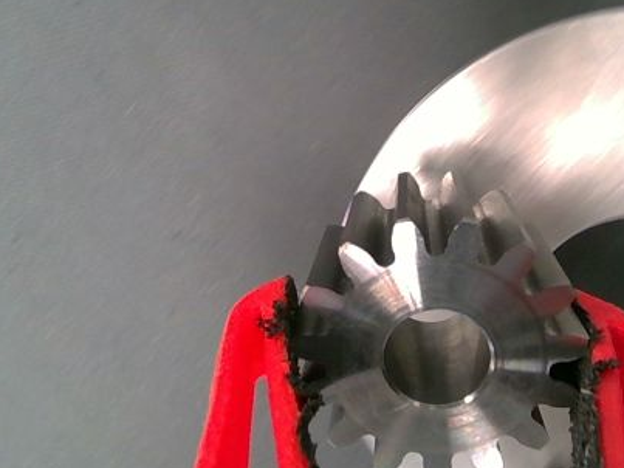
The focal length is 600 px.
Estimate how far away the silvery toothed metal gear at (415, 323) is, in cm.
8.1
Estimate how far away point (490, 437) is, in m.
0.084
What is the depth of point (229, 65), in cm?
13.3
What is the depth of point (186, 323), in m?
0.149
